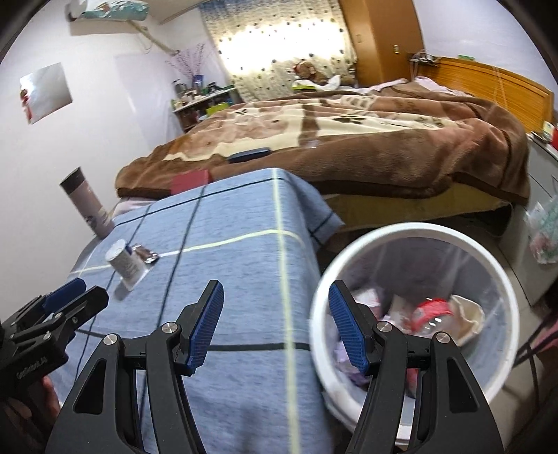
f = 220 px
Which is farther out, the red wrapper at <430, 310> or pixel <263, 77>?
Pixel <263, 77>.
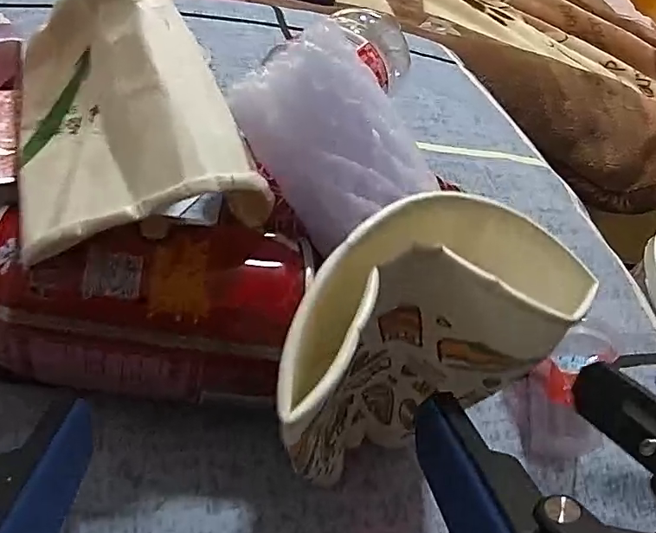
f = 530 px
Which is farther out, pixel <567, 416> or the dented paper cup at <425, 322>?
Pixel <567, 416>.
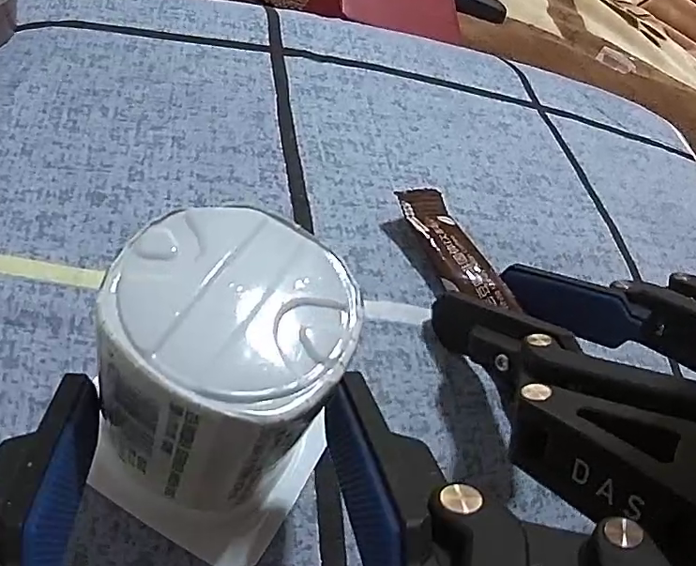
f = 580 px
Which is farther out, pixel <36, 396> or the sachet at <442, 240>?
The sachet at <442, 240>.
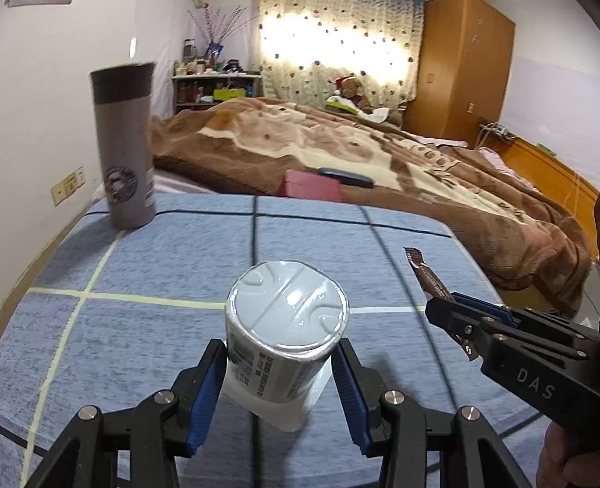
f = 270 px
Which is farther out, the yogurt cup at <285, 324> or the blue checked cloth at <176, 254>?
The blue checked cloth.
